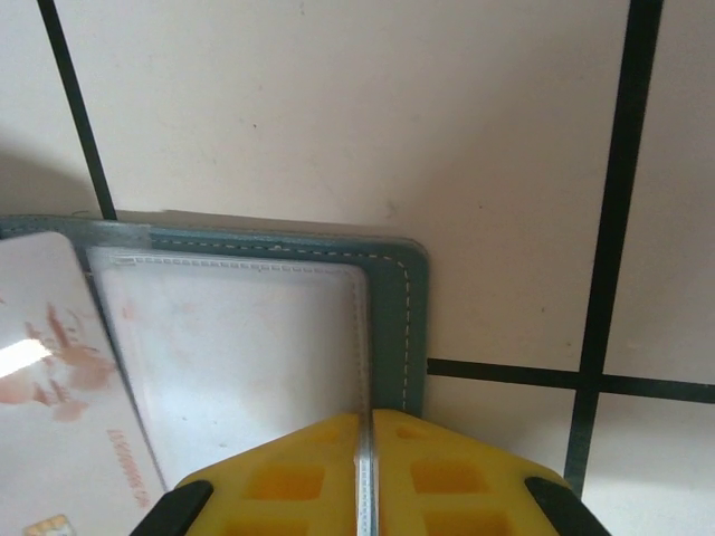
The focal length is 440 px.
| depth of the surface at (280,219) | 8.5 centimeters |
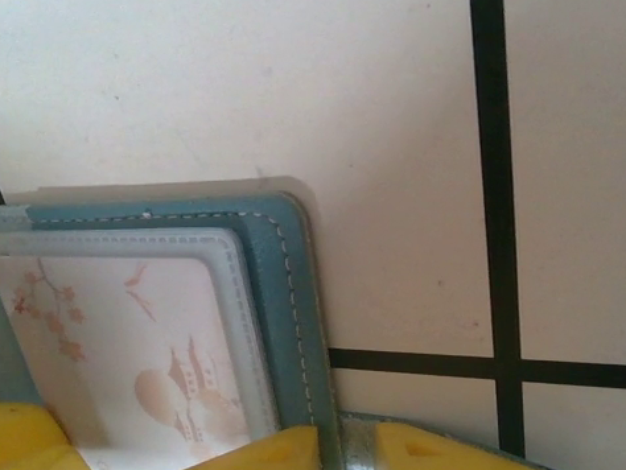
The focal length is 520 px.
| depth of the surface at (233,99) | 8.0 centimeters |
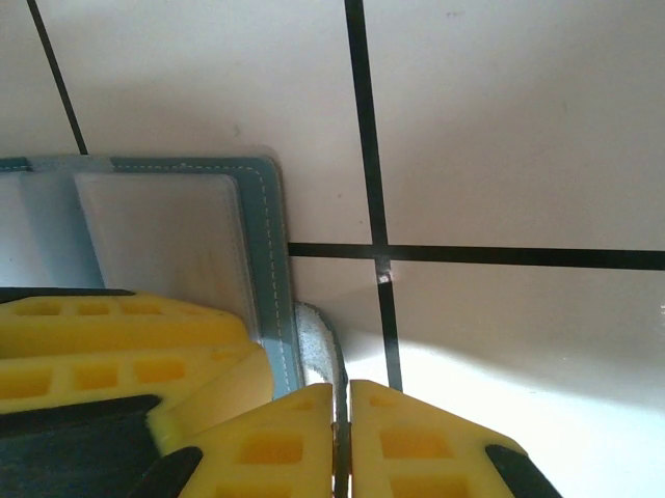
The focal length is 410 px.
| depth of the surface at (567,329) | 8.7 centimeters |
